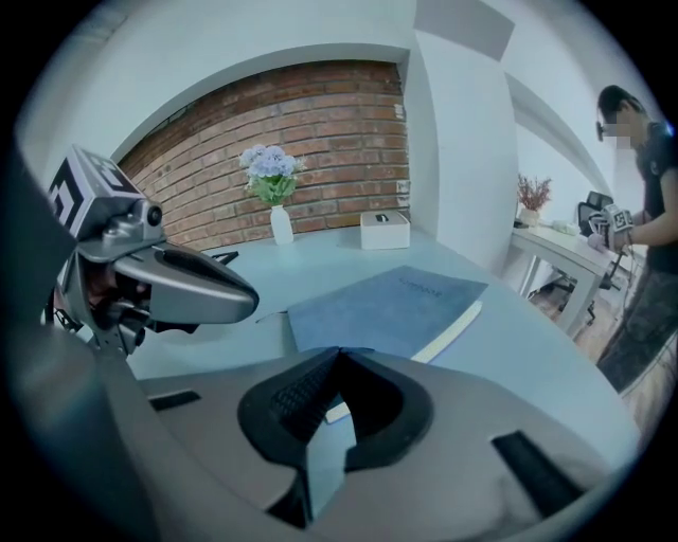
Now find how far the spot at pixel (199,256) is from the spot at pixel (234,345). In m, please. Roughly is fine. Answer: 0.12m
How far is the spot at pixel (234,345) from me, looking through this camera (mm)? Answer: 163mm
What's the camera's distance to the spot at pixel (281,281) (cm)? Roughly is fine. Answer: 30cm
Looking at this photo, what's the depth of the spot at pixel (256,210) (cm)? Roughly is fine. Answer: 58cm
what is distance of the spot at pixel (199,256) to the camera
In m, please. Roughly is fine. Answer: 0.11m
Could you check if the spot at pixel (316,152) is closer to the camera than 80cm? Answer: Yes
